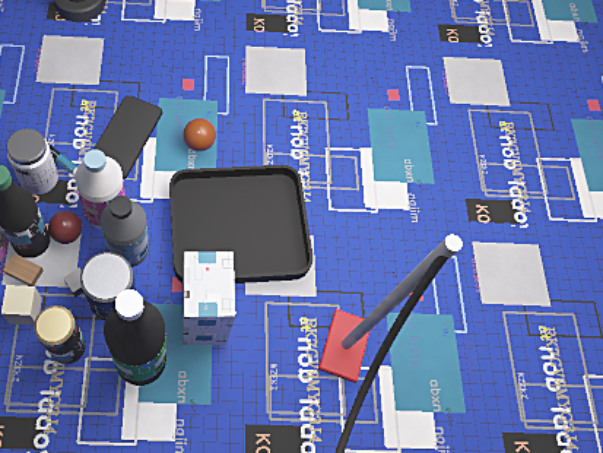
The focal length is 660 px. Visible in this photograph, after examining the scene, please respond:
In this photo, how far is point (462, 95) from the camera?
1.27 m

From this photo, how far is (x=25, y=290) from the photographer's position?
0.92 m

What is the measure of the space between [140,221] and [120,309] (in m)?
0.25

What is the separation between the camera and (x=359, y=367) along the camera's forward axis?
3.345 feet

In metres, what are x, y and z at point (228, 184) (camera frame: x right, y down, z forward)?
(-0.124, -0.070, 1.110)

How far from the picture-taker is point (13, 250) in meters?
1.00

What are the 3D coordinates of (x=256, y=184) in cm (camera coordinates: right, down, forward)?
(-7.8, -7.0, 111.9)

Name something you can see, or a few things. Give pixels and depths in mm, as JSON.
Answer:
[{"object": "can", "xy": [105, 281], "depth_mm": 900}, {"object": "bottle", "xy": [98, 184], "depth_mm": 920}, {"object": "block", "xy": [24, 271], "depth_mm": 975}, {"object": "ball", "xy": [199, 135], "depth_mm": 1081}]

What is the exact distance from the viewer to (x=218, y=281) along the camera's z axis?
87.6 centimetres

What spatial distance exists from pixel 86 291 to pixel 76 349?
0.09 meters

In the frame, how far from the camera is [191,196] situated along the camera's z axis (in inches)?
42.90

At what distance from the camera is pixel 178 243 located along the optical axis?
41.49 inches

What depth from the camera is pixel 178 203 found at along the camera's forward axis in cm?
108.0
